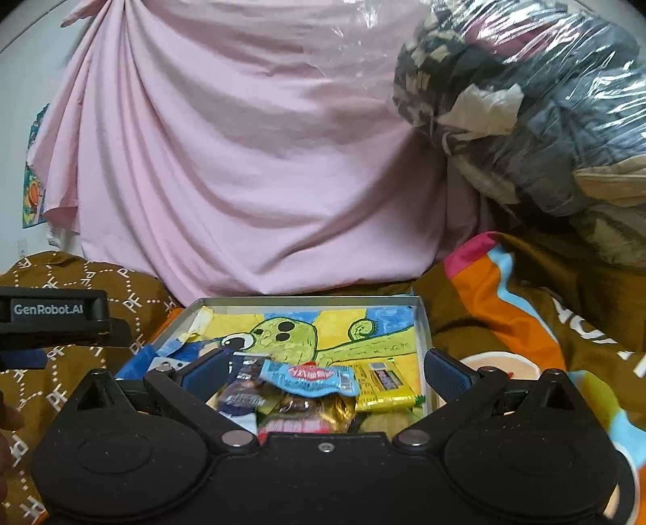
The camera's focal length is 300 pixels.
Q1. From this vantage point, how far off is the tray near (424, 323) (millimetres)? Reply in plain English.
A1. The tray near (424, 323) has a depth from the camera of 354 millimetres.

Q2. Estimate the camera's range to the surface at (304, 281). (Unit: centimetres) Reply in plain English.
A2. The camera sees the surface at (304, 281) at a depth of 49.4 centimetres.

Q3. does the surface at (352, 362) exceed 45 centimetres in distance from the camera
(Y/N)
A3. N.

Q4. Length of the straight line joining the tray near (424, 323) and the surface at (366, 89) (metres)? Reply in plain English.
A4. Between the tray near (424, 323) and the surface at (366, 89), the distance is 0.432 metres.

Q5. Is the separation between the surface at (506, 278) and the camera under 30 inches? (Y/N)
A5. Y.

